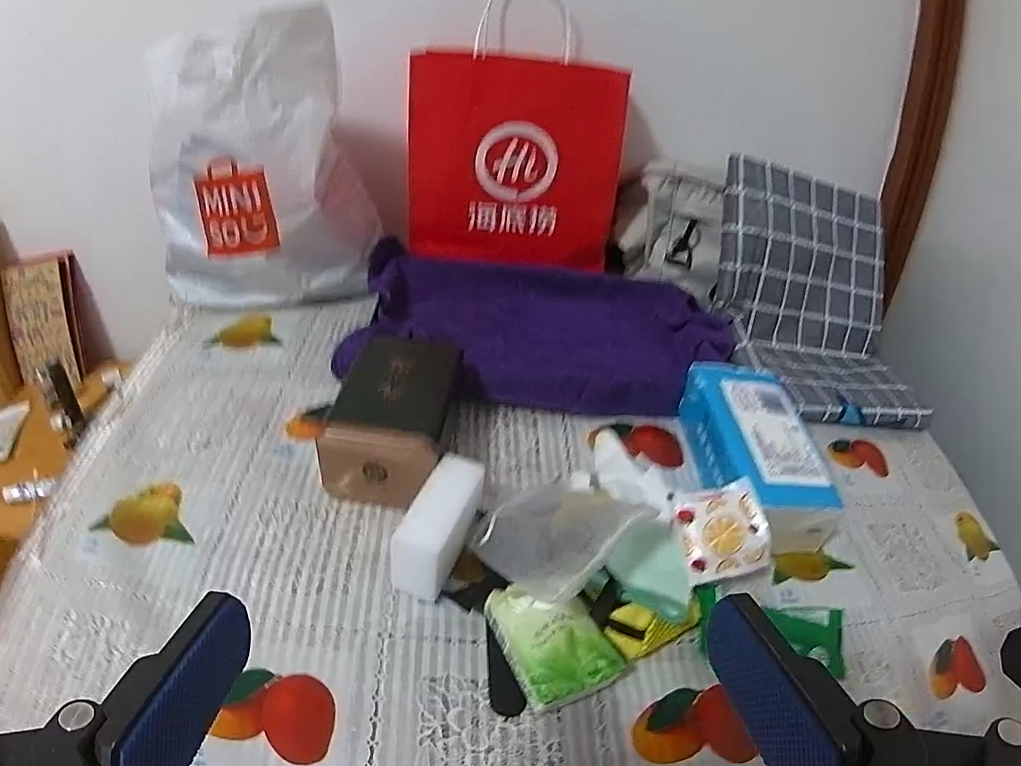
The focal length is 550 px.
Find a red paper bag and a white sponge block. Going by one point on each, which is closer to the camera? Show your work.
Red paper bag: pixel (518, 156), depth ≈ 51.7 cm
White sponge block: pixel (438, 528), depth ≈ 30.5 cm
Comparison: 30.5 < 51.7
Closer to the camera: white sponge block
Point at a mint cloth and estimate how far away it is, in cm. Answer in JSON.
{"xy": [655, 578], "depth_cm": 30.4}
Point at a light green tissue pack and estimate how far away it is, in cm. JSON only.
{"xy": [554, 645], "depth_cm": 27.3}
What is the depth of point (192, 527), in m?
0.345
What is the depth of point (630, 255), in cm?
61.5
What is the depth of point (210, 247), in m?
0.491
